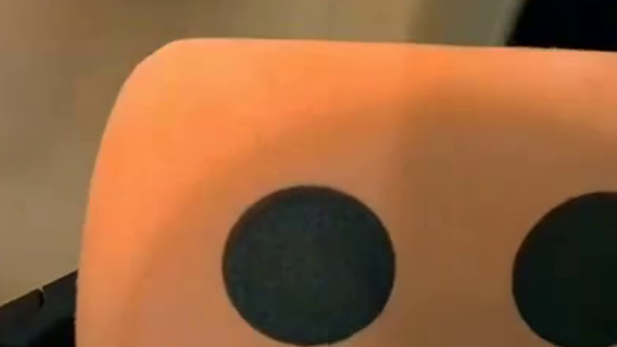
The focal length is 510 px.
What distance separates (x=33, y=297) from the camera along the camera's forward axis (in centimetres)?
7.4

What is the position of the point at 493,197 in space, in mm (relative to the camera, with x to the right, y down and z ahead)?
(20, 3, 54)

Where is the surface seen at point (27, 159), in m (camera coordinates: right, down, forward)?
(-0.108, -0.006, 0.200)

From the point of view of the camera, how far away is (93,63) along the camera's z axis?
0.202m

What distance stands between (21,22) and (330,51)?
17.5 cm

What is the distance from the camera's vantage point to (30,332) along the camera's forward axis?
0.064m

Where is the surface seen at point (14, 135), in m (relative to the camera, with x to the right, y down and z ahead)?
(-0.111, -0.014, 0.197)

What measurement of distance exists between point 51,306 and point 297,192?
4.0 cm

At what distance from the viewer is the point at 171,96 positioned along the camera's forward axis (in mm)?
56

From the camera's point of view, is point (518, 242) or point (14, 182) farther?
point (14, 182)

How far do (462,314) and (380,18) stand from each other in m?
0.217

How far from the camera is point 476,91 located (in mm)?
53

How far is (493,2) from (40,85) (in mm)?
187

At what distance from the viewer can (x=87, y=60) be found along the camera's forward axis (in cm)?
20.1

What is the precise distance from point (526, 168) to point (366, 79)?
0.020 meters

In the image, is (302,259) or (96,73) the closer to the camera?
(302,259)

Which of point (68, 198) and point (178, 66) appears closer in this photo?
point (178, 66)

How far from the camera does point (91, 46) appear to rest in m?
0.200

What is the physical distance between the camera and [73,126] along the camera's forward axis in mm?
204

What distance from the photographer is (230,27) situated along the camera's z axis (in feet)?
0.725
